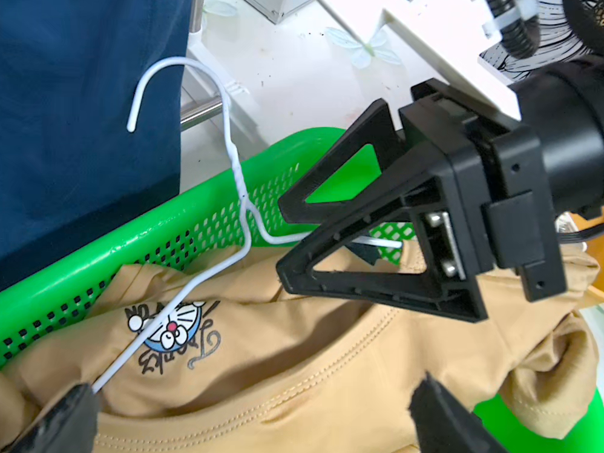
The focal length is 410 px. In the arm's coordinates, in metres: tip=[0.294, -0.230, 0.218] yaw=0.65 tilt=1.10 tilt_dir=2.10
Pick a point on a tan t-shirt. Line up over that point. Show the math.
Tan t-shirt: pixel (321, 347)
Spot straight below the gripper: (203, 444)
Offset right in the image ≈ 0.060 m
Offset up in the image ≈ 0.043 m
Image right, in the arm's axes = (cos(yaw), sin(yaw)) = (cos(0.65), sin(0.65)) = (0.796, 0.605)
Image up, in the arm's axes = (-sin(yaw), cos(yaw)) = (-0.605, 0.796)
Move = offset right × image right + offset up × image up = 0.060 × (0.796, 0.605) + 0.043 × (-0.605, 0.796) = (0.022, 0.071) m
Target = tip + move = (0.294, -0.230) + (0.022, 0.071) = (0.316, -0.159) m
Distance to move = √(0.022² + 0.071²) = 0.074 m
Lined up already (within 0.02 m)? 0.074 ≥ 0.02, so no
